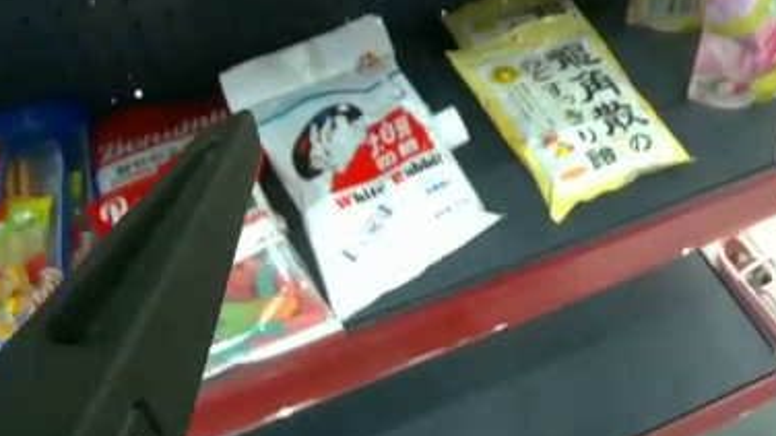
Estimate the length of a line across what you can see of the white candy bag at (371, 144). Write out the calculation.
Real size: about 12.3 cm
Edge pixels: (289, 193), (428, 111)
Size in the image = sqrt((428 - 289)^2 + (193 - 111)^2) = 161 px
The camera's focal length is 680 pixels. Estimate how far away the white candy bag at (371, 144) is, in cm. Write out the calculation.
Distance = focal length * real size / size in the image = 680 * 12.3 / 161 = 52.0 cm
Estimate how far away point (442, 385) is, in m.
0.826
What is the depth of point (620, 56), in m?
0.639
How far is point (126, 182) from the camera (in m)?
0.510
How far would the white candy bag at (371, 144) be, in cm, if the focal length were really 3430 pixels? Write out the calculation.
Distance = focal length * real size / size in the image = 3430 * 12.3 / 161 = 262.0 cm
